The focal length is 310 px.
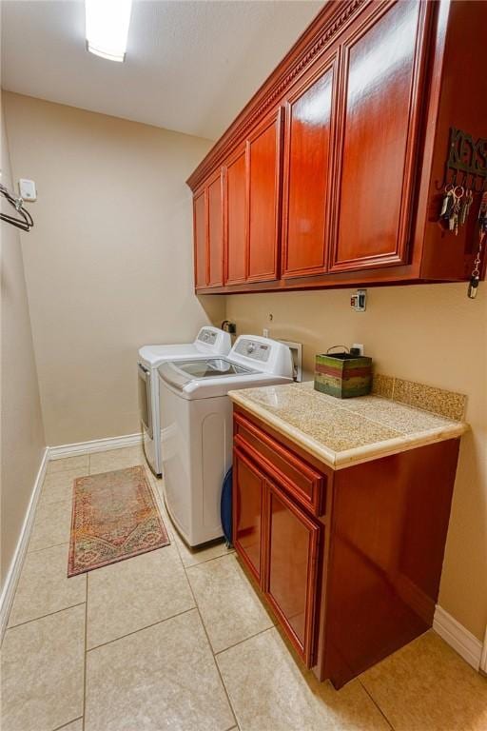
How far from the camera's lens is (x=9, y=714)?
998 mm

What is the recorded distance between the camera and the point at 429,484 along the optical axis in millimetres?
1096

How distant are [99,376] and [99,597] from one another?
1.69m

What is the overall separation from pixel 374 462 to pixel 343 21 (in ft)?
4.83

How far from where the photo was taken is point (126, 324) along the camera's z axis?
2.72 metres

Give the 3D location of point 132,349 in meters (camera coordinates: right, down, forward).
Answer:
(-0.98, -0.14, 2.77)

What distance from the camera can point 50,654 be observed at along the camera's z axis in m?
1.17

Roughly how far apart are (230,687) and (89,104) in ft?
11.0

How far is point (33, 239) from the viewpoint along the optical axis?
7.61 ft

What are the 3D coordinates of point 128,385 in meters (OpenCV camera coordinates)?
(-1.02, 0.17, 2.80)

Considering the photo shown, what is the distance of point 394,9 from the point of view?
2.98 ft

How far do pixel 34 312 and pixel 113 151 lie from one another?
4.59 ft

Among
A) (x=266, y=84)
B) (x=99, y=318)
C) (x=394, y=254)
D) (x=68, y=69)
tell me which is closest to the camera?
(x=394, y=254)

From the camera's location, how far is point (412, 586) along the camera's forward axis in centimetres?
117

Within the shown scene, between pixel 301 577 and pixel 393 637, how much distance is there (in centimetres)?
51

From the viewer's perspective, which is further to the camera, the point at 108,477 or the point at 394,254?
the point at 108,477

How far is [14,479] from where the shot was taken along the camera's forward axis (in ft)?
5.43

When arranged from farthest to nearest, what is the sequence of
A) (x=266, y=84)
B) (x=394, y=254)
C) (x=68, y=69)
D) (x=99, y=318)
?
(x=99, y=318) > (x=68, y=69) > (x=266, y=84) > (x=394, y=254)

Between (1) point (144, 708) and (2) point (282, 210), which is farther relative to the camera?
(2) point (282, 210)

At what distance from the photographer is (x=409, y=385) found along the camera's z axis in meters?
1.29

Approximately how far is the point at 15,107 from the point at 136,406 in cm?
233

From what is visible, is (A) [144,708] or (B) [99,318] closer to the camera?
(A) [144,708]

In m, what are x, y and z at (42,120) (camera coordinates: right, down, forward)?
(-1.43, -1.74, 2.23)
